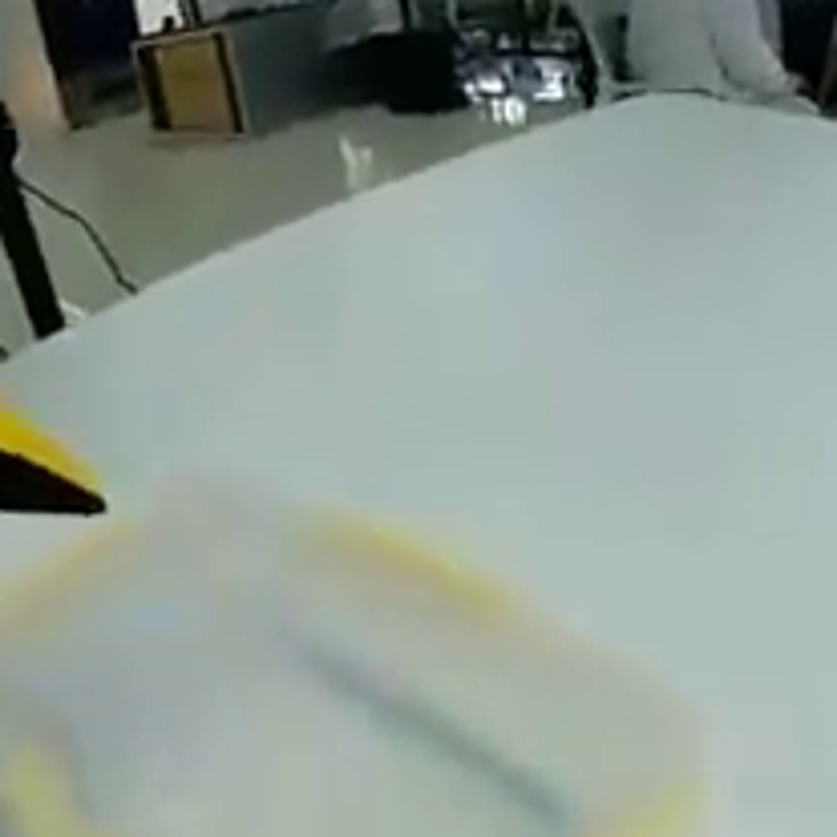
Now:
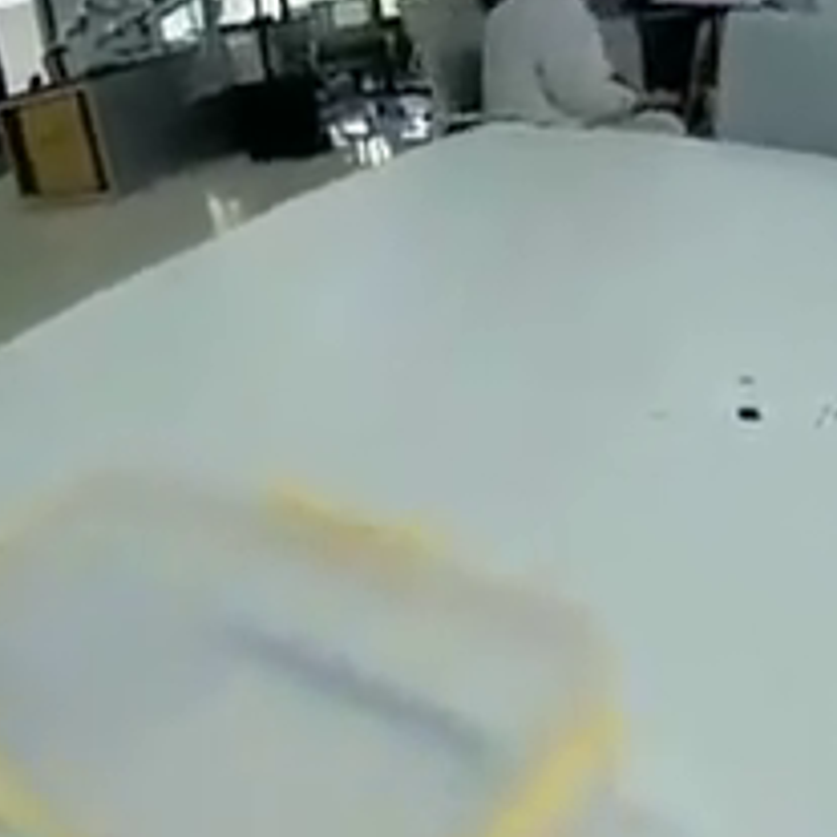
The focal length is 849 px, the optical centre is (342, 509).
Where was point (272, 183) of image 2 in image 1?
[407, 136]
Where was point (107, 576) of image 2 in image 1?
[360, 465]
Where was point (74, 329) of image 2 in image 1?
[278, 252]
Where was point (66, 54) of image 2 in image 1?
out of view
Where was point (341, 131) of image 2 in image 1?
[477, 88]
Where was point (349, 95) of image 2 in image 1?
[485, 52]
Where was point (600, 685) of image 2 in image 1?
[809, 581]
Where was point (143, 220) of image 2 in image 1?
[276, 164]
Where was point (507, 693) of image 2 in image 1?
[734, 581]
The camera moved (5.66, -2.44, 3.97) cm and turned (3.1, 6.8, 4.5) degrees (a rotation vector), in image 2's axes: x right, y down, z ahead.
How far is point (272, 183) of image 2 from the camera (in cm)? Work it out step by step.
Same point in image 1: (407, 136)
Lens distortion: too large to triangulate
Depth by eye ≈ 357.0 cm
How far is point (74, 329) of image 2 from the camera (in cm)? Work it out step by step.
Same point in image 1: (278, 252)
Lens distortion: too large to triangulate
Depth by eye ≈ 58.1 cm
